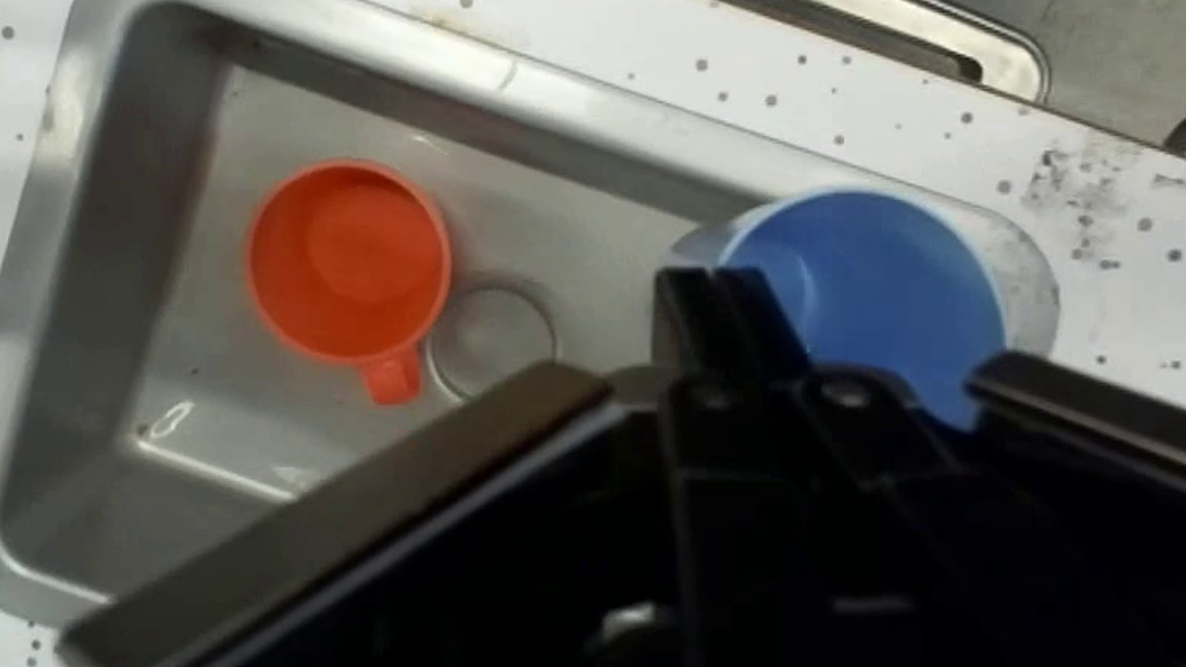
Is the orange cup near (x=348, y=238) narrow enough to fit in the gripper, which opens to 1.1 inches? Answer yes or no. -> No
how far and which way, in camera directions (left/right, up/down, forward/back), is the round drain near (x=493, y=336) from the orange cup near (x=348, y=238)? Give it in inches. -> Right: 2 inches, down: 1 inch, forward: 0 inches
